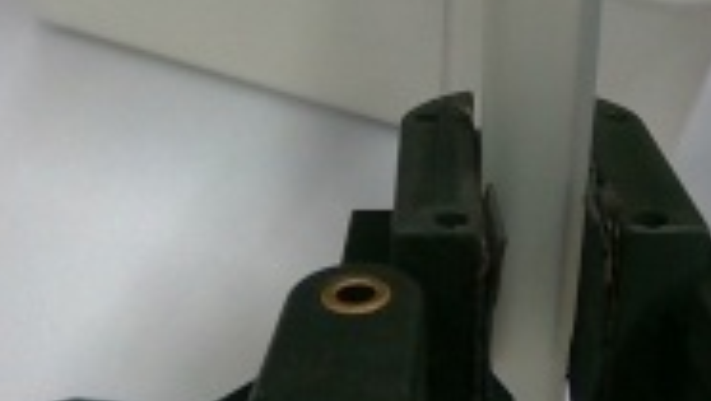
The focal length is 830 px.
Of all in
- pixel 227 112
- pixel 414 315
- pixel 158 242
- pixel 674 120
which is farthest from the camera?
pixel 227 112

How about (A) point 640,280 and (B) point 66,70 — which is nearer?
(A) point 640,280

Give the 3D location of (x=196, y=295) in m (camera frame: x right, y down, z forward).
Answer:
(-0.050, 0.030, 0.275)

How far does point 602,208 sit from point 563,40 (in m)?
0.020

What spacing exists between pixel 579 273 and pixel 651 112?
7.21 inches

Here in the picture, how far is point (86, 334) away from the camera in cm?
26.9

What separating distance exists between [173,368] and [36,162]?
10.3cm

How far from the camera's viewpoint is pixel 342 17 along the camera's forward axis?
0.893ft

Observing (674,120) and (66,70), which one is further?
(66,70)

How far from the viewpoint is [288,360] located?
0.218 ft

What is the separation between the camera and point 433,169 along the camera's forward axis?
3.53 inches

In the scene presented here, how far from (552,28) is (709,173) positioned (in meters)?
0.250

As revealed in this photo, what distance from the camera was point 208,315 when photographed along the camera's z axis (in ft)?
0.888

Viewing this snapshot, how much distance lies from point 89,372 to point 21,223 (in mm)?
65

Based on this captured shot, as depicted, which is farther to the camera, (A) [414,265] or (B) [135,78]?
(B) [135,78]

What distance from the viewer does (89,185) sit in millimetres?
304

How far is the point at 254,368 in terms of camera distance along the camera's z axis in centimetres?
25.9

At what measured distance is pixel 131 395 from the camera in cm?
25.6

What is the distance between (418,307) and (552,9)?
1.09 inches

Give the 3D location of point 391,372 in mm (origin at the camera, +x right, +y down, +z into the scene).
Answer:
(3, 13, 64)

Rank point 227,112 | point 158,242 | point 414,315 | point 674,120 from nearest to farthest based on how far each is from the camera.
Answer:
point 414,315, point 674,120, point 158,242, point 227,112

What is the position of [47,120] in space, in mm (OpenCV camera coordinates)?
(-115, -31, 324)

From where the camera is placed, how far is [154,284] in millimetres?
278
